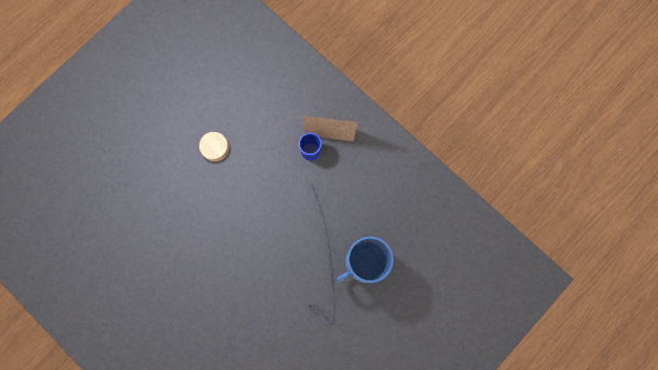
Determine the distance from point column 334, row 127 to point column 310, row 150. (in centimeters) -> 10.3
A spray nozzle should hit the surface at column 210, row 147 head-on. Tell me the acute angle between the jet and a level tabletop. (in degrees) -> 90
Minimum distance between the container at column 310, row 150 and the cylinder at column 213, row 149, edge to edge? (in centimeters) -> 14.9
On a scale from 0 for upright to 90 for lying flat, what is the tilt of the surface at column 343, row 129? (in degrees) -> 0
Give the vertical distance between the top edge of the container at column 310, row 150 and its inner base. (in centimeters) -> 6.2
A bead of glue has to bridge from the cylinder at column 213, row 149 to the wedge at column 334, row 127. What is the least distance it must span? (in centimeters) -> 16.0
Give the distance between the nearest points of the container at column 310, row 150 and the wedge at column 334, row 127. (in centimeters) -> 0.9
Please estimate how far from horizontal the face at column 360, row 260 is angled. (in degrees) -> 0
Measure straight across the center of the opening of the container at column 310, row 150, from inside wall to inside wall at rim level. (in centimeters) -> 4.0
